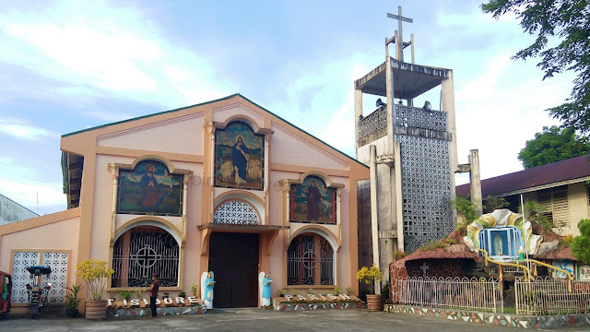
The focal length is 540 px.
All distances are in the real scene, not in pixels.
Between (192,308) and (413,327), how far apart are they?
7106 mm

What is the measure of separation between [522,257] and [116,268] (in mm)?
12940

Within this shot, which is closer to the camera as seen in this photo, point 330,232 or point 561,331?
point 561,331

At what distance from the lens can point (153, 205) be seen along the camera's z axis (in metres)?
18.0

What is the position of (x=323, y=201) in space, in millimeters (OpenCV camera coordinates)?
(1104, 1394, 21031)

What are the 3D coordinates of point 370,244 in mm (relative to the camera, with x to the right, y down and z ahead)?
(3229, 3388, 23016)

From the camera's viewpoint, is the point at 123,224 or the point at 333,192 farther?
the point at 333,192

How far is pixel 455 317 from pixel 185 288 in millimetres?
8790

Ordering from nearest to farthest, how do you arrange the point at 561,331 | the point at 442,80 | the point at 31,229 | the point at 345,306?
1. the point at 561,331
2. the point at 31,229
3. the point at 345,306
4. the point at 442,80

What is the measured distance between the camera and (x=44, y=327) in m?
13.5

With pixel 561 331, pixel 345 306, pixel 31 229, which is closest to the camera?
pixel 561 331

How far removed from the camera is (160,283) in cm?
1792

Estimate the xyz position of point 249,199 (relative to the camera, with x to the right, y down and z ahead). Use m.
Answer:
(-1.68, 1.24, 19.77)

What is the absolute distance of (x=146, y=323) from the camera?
14.6 m

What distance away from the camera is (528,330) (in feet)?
44.0

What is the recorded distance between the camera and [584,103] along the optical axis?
1588cm

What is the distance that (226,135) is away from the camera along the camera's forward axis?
1966 cm

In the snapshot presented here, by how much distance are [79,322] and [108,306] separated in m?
1.24

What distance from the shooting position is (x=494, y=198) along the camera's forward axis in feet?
75.1

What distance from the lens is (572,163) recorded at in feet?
73.4

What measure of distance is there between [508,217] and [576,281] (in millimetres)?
4371

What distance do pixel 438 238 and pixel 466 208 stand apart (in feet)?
5.35
